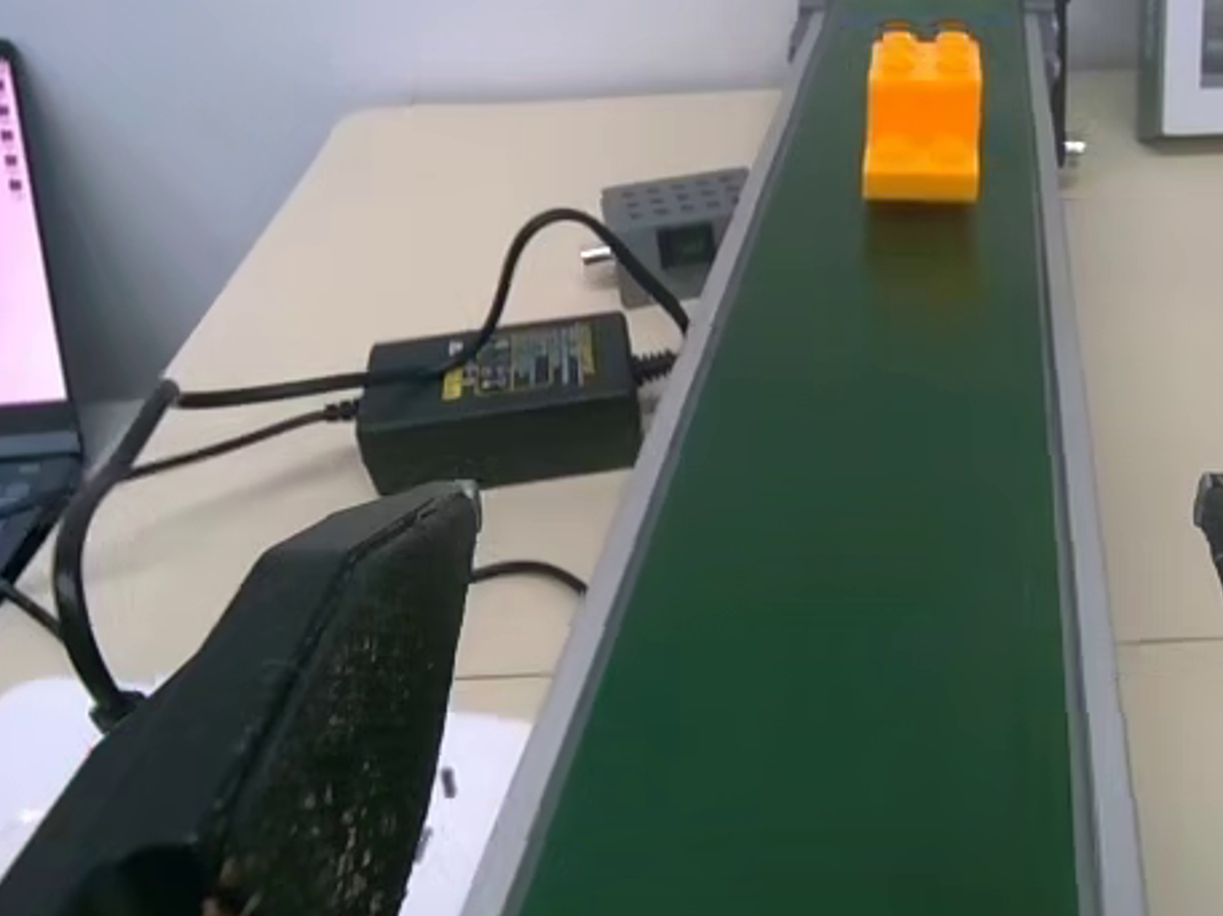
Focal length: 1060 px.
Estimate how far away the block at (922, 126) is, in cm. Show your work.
Physical span: about 4.8 cm
Endpoints: (920, 199), (925, 41)
Apparent span = sqrt((925 - 920)^2 + (199 - 41)^2) = 158 px
Distance from the camera = focal length * physical span / apparent span = 1060 * 4.8 / 158 = 32.2 cm
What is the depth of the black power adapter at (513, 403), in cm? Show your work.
Physical span: about 9.4 cm
Endpoints: (358, 425), (639, 387)
Apparent span = sqrt((639 - 358)^2 + (425 - 387)^2) = 284 px
Distance from the camera = focal length * physical span / apparent span = 1060 * 9.4 / 284 = 35.1 cm
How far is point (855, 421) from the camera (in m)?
0.246
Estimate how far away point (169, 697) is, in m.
0.064
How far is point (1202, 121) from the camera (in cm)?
50.1
